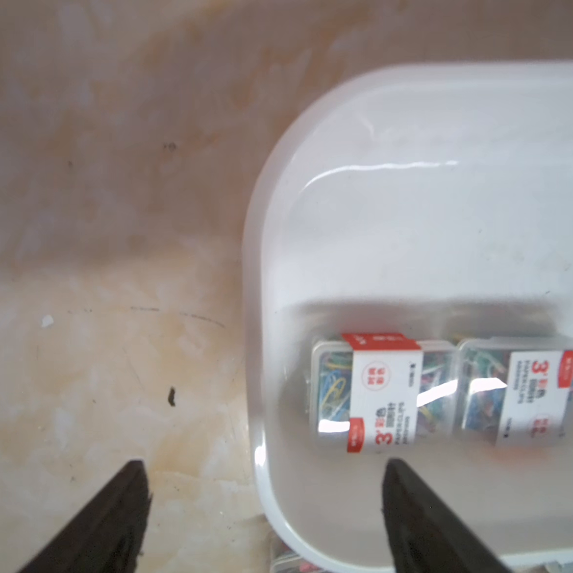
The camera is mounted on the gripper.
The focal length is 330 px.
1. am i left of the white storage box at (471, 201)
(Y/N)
Y
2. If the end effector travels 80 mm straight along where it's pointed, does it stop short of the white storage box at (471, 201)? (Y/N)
Y
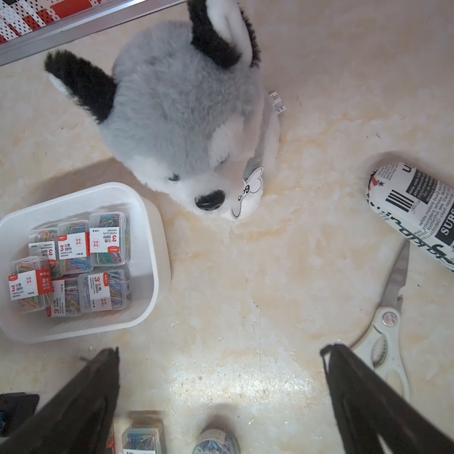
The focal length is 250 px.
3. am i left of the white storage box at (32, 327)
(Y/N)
N
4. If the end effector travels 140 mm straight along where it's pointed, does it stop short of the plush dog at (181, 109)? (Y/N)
N
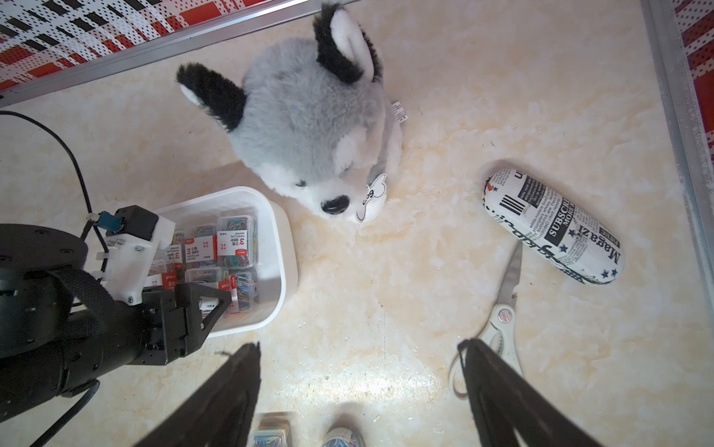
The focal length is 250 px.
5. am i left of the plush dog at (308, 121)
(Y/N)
N
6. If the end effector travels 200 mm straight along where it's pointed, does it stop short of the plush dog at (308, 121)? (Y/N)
N
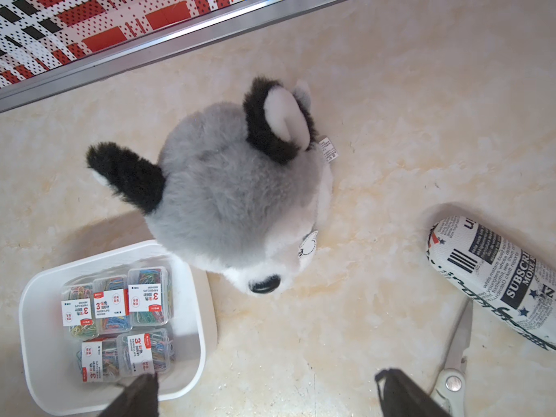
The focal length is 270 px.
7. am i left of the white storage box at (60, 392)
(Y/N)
N
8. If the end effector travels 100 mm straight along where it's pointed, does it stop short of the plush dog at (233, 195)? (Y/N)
N
